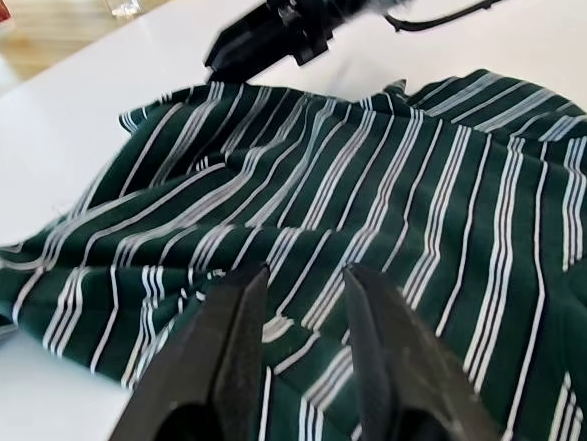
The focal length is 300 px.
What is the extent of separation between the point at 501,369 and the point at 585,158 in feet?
0.579

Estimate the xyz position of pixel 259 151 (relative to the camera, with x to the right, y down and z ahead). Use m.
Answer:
(-0.027, -0.055, 0.248)

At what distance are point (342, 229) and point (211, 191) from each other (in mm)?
101

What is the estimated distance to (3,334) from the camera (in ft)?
0.525

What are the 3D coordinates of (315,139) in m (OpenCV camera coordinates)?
(0.018, -0.066, 0.254)

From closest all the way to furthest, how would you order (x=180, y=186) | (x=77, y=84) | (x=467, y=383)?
(x=467, y=383)
(x=180, y=186)
(x=77, y=84)

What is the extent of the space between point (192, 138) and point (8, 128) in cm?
22.2

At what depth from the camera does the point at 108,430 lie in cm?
12.9

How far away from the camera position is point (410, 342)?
6.2cm

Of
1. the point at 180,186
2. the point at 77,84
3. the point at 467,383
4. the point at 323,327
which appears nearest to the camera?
the point at 467,383

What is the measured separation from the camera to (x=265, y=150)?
250 mm

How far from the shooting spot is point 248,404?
0.217ft

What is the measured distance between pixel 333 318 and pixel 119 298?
0.120m

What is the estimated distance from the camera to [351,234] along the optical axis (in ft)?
0.607

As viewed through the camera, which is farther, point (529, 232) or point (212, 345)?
point (529, 232)

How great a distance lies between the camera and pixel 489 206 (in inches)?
7.63

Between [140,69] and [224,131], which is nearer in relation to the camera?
[224,131]

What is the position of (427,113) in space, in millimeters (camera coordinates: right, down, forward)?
(116, -93, 269)

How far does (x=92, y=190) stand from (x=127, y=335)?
0.112 meters

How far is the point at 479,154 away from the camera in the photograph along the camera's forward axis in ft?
0.737

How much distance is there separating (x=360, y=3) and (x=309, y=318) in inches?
9.23

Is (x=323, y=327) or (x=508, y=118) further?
(x=508, y=118)

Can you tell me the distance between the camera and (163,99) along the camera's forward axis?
0.813ft
